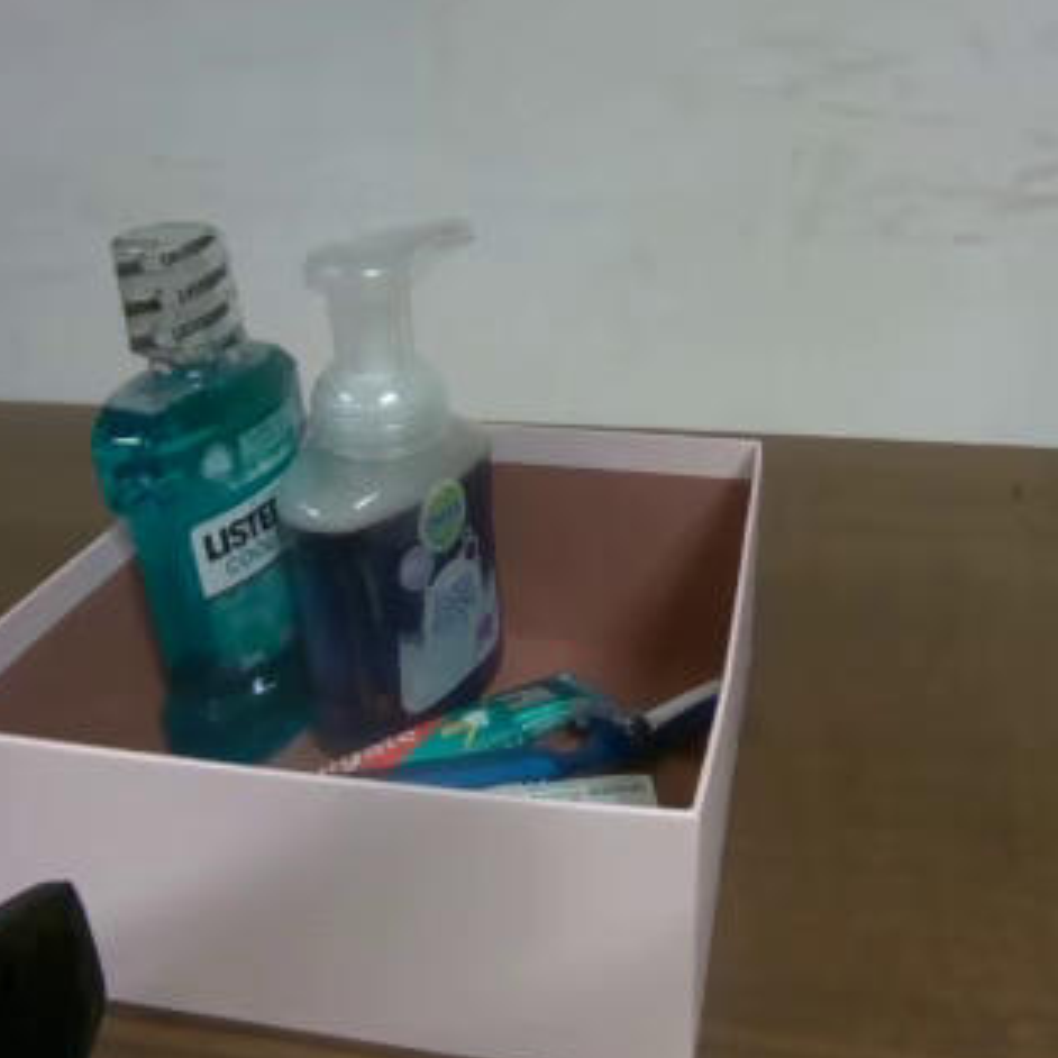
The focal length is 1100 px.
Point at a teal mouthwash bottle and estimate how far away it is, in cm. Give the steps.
Location: (210, 513)
Endpoints: (103, 494), (278, 492)
Size in the image = sqrt((278 - 103)^2 + (494 - 492)^2) = 175 px
Physical size: about 5.0 cm
Depth = focal length * physical size / size in the image = 1100 * 5.0 / 175 = 31.4 cm
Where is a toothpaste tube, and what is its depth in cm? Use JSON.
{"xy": [513, 739], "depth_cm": 36.9}
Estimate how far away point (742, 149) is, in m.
0.560
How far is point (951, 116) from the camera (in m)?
0.537
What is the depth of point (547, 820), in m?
0.227
